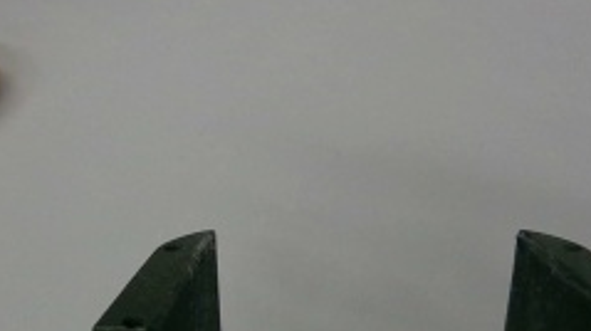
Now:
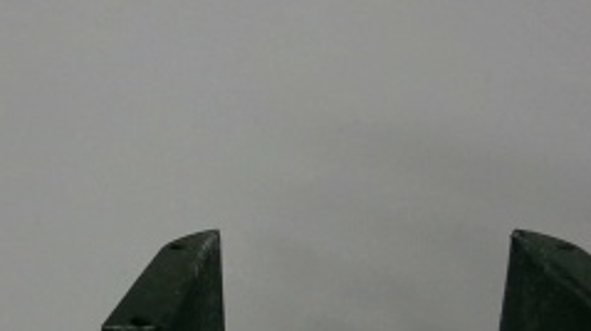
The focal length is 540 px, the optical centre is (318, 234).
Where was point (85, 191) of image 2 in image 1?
[79, 206]
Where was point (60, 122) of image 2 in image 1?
[53, 138]
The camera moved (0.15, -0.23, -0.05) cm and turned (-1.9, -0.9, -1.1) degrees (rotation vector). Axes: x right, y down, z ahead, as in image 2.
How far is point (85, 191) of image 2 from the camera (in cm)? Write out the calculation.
Same point in image 1: (79, 206)
Lens distortion: small
Corrected for the turn = (79, 206) rotated by (1.9, 0.9, 1.1) degrees = (89, 184)
Disparity in y = 184 − 191 = -7 px, too small to triangulate
Depth ≈ 15.6 cm
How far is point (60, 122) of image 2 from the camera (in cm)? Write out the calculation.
Same point in image 1: (53, 138)
Lens distortion: small
Corrected for the turn = (53, 138) rotated by (1.9, 0.9, 1.1) degrees = (64, 115)
Disparity in y = 115 − 122 = -7 px, too small to triangulate
Depth ≈ 17.3 cm
